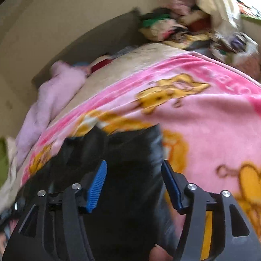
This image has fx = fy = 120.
Would you say pixel (132, 33) sits under 3m away from the camera?
Yep.
How far back from the lens is the jacket seen at (127, 152)? Reply in plain English.
Depth: 0.186m.
Between the jacket seen at (127, 152) and pixel (85, 125), how far is it? Reply in plain English.
Around 0.285m.
Quick check: how far is pixel (33, 101) from pixel (134, 165)? Reply in plain English.
Close to 2.950m.
